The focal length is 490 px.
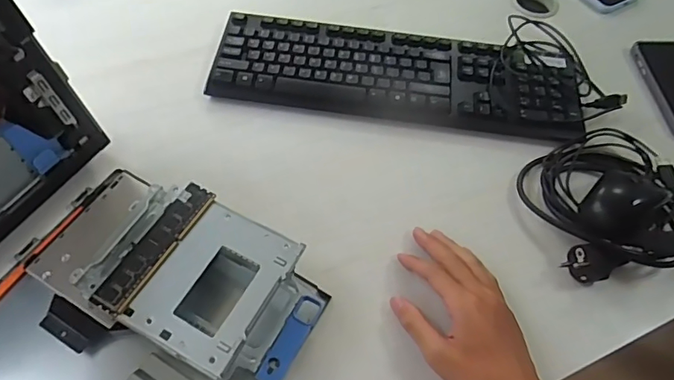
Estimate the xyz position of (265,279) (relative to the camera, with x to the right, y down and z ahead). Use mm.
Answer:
(-61, 76, 418)

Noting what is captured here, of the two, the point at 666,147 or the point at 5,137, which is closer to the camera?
the point at 5,137

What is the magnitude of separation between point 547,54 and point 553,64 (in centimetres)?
1.9

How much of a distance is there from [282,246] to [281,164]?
0.15 m

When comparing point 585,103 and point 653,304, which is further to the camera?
point 585,103

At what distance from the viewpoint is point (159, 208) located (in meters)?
0.45

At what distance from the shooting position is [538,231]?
518mm

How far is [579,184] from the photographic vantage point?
1.731 ft

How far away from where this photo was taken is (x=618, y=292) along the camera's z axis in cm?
49.4

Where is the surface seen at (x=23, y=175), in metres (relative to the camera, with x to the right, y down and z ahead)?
(-0.297, -0.013, 0.462)

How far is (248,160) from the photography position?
0.56 m

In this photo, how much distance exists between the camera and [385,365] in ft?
1.45

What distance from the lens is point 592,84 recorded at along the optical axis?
0.63 metres

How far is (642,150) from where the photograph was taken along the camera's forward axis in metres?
0.56

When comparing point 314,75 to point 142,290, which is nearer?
point 142,290

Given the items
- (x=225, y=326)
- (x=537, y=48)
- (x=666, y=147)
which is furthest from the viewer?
(x=537, y=48)

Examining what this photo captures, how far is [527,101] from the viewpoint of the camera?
1.913ft

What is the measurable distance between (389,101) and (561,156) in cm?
20.3

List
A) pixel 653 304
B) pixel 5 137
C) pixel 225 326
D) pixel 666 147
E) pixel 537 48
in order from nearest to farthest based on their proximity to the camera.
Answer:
1. pixel 225 326
2. pixel 5 137
3. pixel 653 304
4. pixel 666 147
5. pixel 537 48

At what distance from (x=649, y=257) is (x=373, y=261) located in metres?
0.26

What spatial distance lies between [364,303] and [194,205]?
185mm

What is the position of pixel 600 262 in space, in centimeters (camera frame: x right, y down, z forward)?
(25.2, 6.9, 47.9)

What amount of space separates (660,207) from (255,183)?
0.44m
